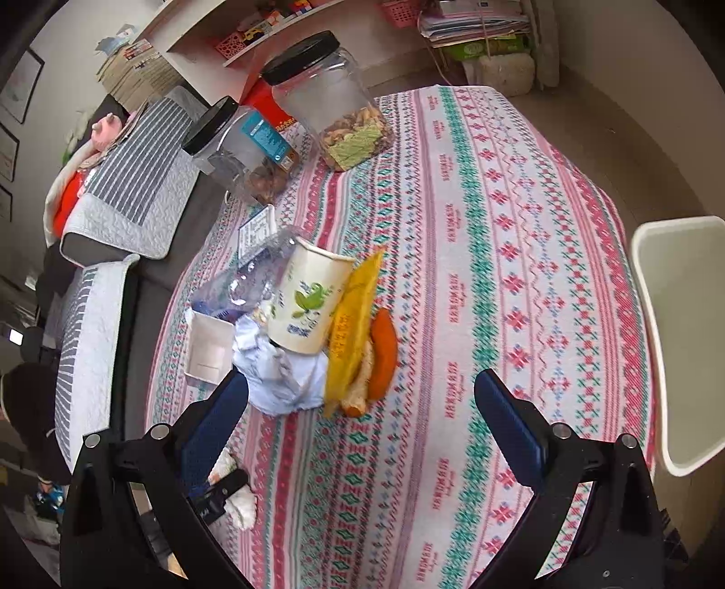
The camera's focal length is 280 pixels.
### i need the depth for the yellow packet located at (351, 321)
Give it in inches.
I'd say 7.8 inches.

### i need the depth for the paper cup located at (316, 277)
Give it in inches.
I'd say 7.4 inches.

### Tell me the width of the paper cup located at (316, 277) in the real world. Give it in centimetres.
4.5 centimetres, roughly.

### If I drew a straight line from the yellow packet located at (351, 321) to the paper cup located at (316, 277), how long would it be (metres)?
Somewhere around 0.041 metres.

